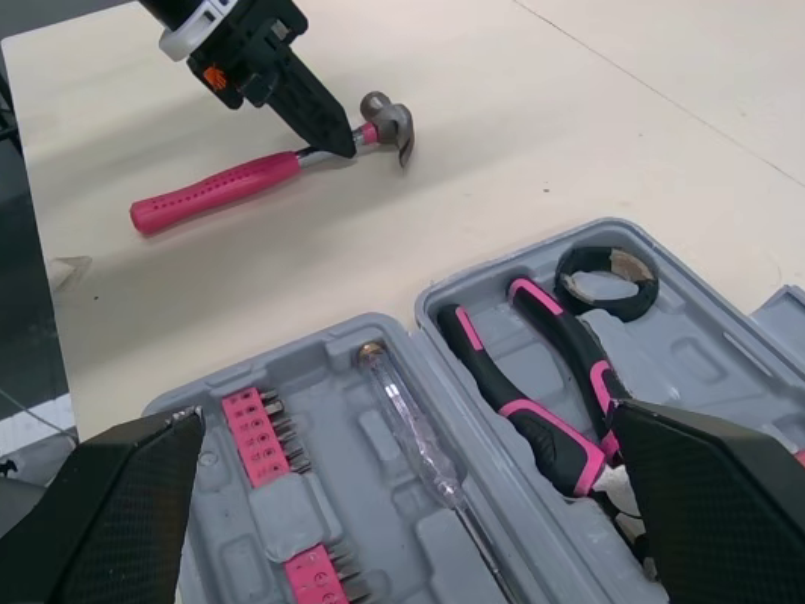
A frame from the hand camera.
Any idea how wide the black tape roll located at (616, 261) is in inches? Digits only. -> 1.8
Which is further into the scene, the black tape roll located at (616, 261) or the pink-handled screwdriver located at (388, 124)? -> pink-handled screwdriver
